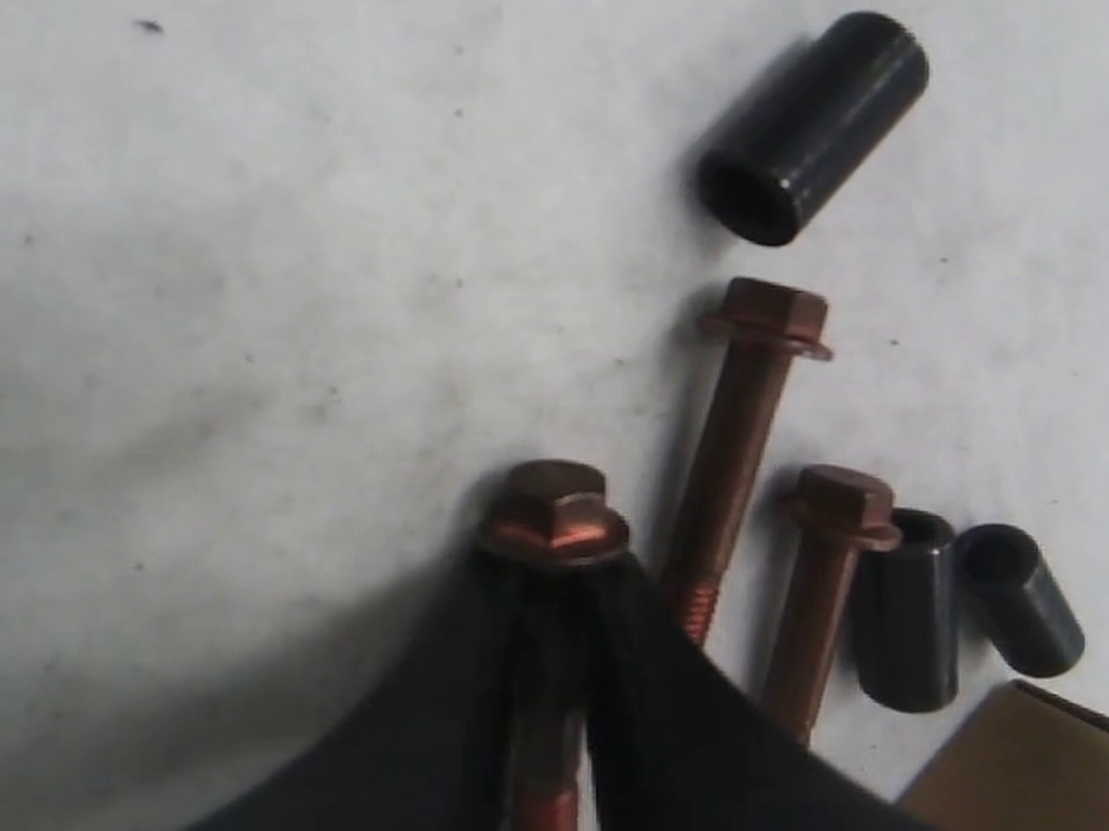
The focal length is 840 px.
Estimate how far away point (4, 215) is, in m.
0.083
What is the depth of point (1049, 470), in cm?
19.0
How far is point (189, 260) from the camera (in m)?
0.092
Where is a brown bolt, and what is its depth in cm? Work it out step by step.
Position in the image: (771, 321)
Endpoints: (663, 569), (789, 288)
Span in pixels = sqrt((789 - 663)^2 + (569 - 288)^2) = 308 px
Actual span: about 4.7 cm
Distance from the camera = focal length * actual span / span in pixels = 840 * 4.7 / 308 = 12.8 cm
